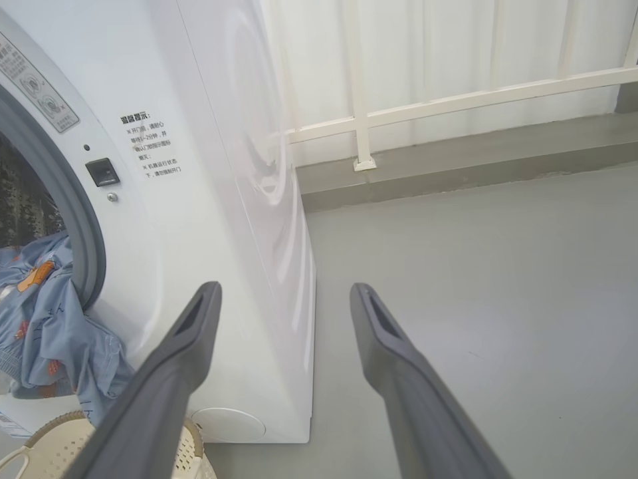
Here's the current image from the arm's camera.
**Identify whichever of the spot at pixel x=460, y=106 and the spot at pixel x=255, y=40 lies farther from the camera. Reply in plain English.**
The farther one is the spot at pixel x=460, y=106.

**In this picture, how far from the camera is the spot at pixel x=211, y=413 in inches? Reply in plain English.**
I'd say 16.1 inches.

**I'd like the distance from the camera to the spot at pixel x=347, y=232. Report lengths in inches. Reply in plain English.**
Approximately 37.1 inches.

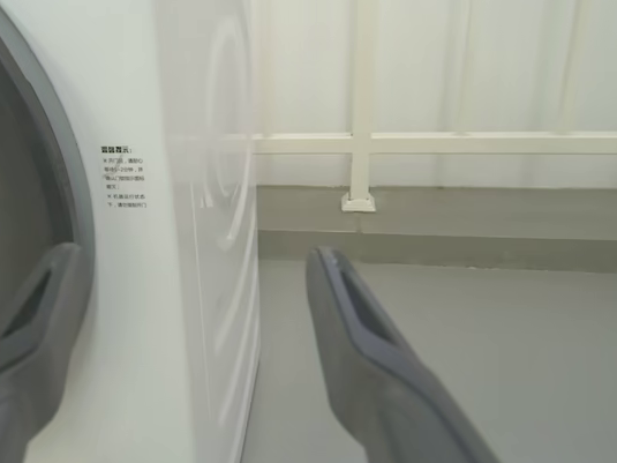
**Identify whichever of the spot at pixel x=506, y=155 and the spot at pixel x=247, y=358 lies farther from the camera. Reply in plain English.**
The farther one is the spot at pixel x=506, y=155.

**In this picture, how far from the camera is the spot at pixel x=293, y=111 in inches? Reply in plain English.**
I'd say 46.3 inches.

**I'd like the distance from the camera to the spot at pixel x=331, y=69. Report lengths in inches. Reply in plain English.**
Approximately 44.9 inches.

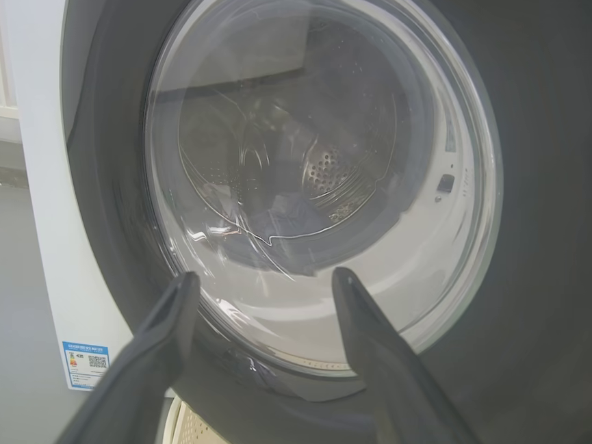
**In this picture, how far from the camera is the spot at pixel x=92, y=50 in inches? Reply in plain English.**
I'd say 10.6 inches.

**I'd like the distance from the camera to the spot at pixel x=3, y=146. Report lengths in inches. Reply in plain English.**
Approximately 40.1 inches.

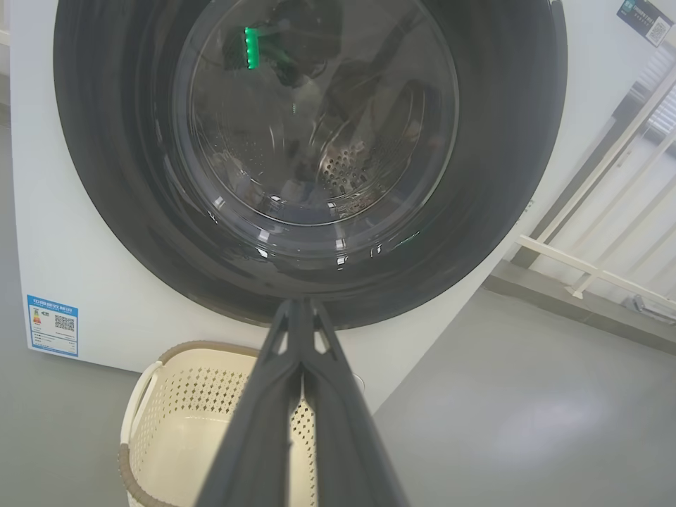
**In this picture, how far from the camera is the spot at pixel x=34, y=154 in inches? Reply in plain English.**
I'd say 12.4 inches.

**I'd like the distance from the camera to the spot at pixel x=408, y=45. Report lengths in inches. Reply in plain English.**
Approximately 12.6 inches.

